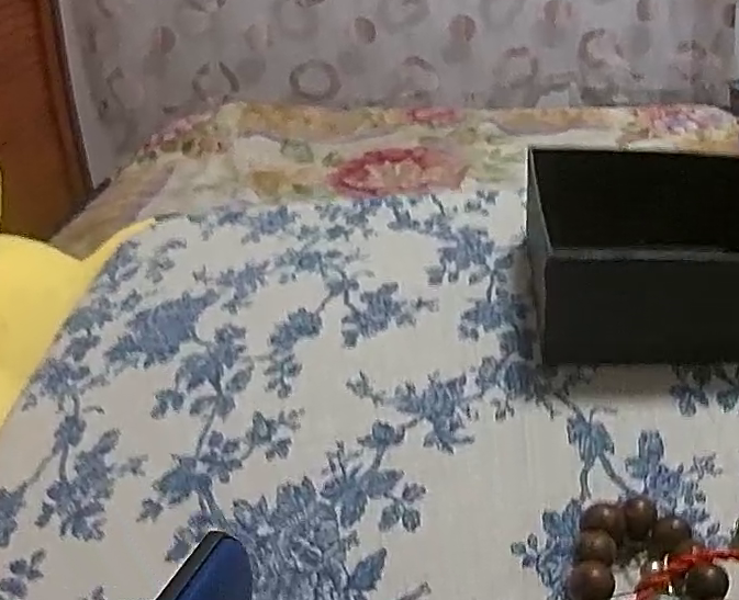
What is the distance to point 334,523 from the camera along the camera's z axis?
23.2 centimetres

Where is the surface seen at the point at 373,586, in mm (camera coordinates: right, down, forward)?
(-1, 93, 207)

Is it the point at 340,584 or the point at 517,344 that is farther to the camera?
the point at 517,344

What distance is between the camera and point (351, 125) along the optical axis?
1.457 m

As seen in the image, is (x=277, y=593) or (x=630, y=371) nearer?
(x=277, y=593)

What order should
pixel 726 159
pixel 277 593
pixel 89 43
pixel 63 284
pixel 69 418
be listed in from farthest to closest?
pixel 89 43 → pixel 63 284 → pixel 726 159 → pixel 69 418 → pixel 277 593

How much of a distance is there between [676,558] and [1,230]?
1.127 metres

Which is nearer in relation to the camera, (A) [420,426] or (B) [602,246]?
(A) [420,426]

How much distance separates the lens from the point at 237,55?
208.8 centimetres

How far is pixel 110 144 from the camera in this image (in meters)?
2.242

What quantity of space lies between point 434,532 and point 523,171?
105.2cm

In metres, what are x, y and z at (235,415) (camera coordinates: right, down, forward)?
(-0.059, 0.048, 0.287)

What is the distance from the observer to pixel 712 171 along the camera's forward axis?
13.66 inches

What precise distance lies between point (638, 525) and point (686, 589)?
0.032 meters

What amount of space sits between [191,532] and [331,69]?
80.96 inches

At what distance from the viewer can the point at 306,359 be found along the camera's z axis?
31.5 centimetres

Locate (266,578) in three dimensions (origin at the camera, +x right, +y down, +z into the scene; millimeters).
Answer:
(-38, 93, 215)

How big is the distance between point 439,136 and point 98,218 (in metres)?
0.700

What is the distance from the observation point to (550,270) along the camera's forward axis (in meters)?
0.262

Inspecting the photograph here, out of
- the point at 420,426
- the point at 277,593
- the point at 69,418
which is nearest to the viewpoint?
the point at 277,593

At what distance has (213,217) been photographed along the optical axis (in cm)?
46.4

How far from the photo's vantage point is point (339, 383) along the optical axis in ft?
0.978

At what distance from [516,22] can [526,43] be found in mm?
79
